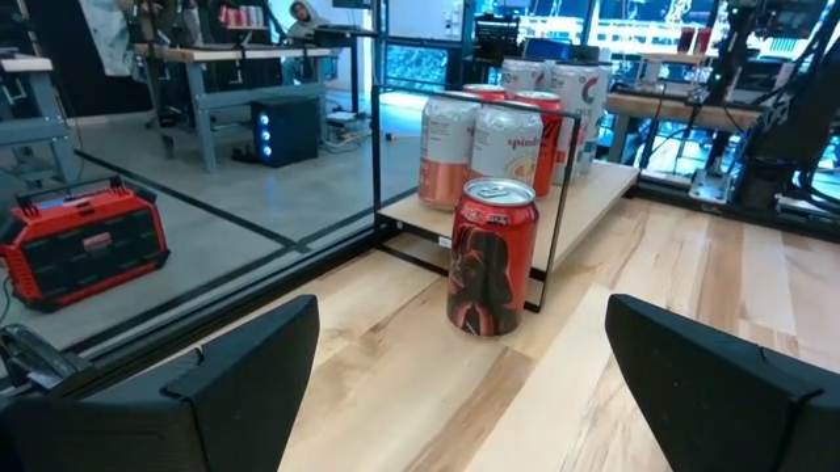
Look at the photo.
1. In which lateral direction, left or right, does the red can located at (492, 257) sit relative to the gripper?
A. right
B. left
A
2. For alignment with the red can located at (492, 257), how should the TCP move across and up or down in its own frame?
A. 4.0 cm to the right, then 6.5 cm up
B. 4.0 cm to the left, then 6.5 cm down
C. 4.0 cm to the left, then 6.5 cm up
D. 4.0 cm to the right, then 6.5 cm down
D
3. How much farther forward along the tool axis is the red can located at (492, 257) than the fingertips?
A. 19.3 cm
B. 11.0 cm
A
